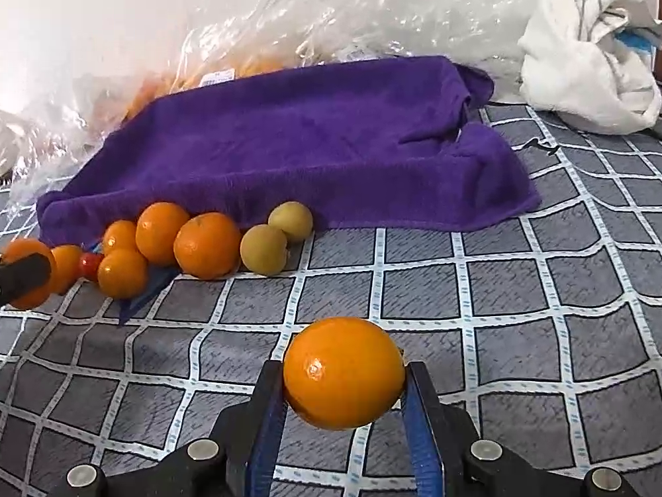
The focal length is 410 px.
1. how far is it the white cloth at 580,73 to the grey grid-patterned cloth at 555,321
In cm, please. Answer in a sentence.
The direct distance between the white cloth at 580,73 and the grey grid-patterned cloth at 555,321 works out to 21.4 cm.
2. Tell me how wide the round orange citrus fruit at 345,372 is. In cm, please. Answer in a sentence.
To grasp the round orange citrus fruit at 345,372, the gripper must open about 3.2 cm.
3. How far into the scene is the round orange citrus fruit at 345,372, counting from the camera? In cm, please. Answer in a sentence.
From where the picture was taken, the round orange citrus fruit at 345,372 is about 9.9 cm away.
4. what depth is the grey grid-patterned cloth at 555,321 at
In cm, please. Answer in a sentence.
Looking through the camera, the grey grid-patterned cloth at 555,321 is about 16.7 cm away.
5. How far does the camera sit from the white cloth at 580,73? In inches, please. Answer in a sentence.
The camera is separated from the white cloth at 580,73 by 9.9 in.
